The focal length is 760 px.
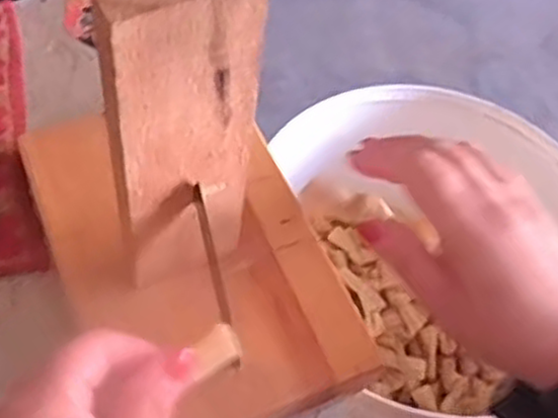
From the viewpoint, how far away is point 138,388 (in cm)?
30.3

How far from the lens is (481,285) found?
364 millimetres

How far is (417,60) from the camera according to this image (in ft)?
3.66

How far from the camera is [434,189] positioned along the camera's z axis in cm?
37.2

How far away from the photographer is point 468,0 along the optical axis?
1205mm

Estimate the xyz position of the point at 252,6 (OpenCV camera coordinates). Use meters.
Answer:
(-0.010, -0.069, 0.261)

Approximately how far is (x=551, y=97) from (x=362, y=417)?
29.44 inches

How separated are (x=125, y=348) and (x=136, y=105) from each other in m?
0.10

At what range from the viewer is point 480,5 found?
1196 mm

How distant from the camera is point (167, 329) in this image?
0.38m

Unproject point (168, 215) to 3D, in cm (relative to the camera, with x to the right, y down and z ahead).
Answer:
(-5.2, 0.3, 34.5)

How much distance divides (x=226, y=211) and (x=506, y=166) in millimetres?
369

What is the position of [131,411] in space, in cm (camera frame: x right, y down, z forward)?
(-6.0, 8.1, 29.5)

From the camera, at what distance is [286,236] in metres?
0.42

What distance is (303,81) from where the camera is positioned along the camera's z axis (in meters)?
1.09
